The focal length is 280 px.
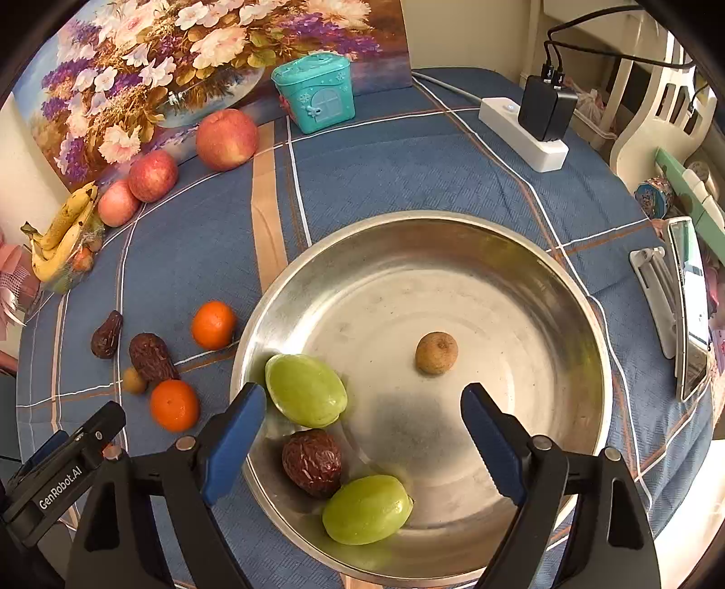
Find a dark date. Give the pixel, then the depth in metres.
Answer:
[311, 462], 0.132 metres

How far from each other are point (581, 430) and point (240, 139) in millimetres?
393

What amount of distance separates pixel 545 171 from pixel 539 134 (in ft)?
0.137

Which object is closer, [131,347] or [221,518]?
[221,518]

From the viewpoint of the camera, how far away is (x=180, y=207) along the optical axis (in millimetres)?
259

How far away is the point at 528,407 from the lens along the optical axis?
0.489 feet

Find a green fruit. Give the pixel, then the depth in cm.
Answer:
(306, 397), 14.2 cm

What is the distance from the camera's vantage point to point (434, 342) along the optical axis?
15.1cm

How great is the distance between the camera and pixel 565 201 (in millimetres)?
196

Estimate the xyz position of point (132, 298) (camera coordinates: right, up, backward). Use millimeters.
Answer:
(-249, 14, -226)

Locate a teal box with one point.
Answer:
[315,91]

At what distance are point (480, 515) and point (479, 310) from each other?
138 millimetres

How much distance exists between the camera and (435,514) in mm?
134

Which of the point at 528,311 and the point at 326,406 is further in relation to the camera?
the point at 528,311

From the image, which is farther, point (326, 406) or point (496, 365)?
point (496, 365)

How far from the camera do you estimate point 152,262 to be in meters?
0.235

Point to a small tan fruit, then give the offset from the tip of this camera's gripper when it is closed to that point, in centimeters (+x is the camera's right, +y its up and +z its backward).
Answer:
[436, 352], offset (4.1, 1.3, -2.1)

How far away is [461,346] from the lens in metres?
0.171

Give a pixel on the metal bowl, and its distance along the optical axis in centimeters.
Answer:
[521,254], 15.7 centimeters

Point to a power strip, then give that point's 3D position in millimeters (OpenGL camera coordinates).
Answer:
(524, 134), at (166, 181, -205)

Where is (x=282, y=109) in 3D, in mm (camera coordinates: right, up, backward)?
(-109, 277, -296)

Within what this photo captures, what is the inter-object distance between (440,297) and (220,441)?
0.157m

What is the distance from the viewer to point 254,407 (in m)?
0.095
